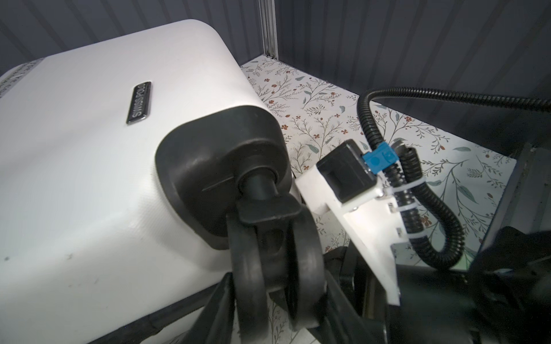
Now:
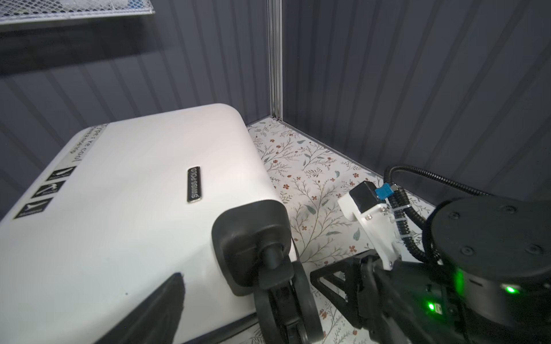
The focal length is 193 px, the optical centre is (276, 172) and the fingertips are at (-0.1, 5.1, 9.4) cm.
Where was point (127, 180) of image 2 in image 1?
[56, 111]
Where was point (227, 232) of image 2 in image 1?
[181, 155]
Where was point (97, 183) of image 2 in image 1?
[19, 115]
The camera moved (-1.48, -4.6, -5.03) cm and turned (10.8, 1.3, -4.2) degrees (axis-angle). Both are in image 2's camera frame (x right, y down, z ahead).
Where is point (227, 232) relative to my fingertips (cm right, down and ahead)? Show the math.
Same point in image 1: (181, 155)
Lens distortion: small, but non-square pixels can throw off triangulation
Depth ≈ 16.9 cm
Right of the camera ≈ -4.3 cm
Down from the camera ≈ 4.9 cm
From the fingertips = (right, down, depth) - fingertips = (-4.3, 4.9, 16.9) - (-0.1, 5.1, 9.4) = (-4.2, -0.2, 7.5) cm
Between the fingers? no
